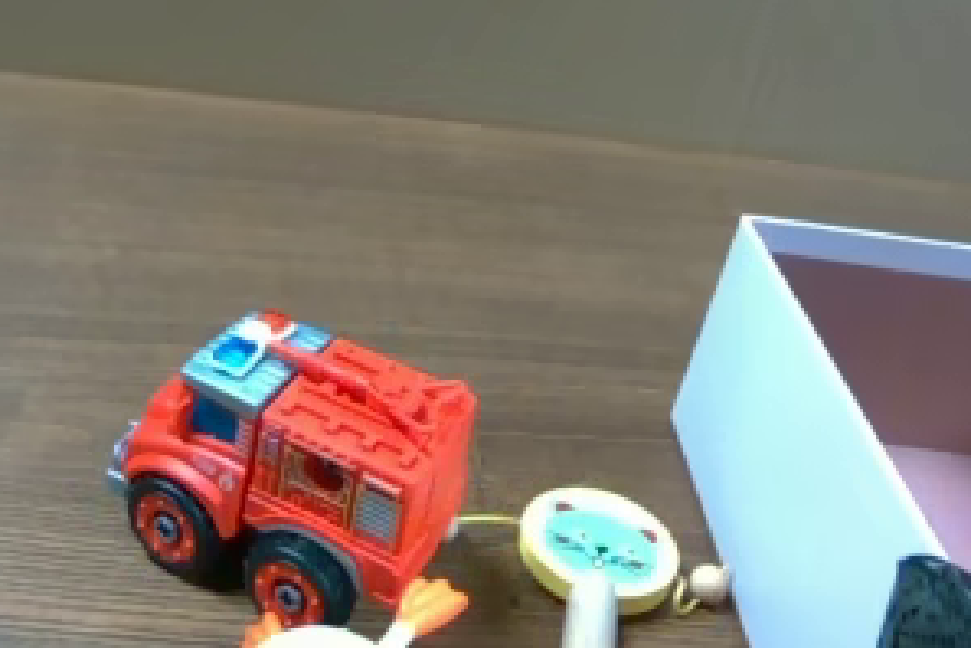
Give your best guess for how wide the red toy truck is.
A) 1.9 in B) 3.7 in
B
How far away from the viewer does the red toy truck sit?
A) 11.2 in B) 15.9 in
A
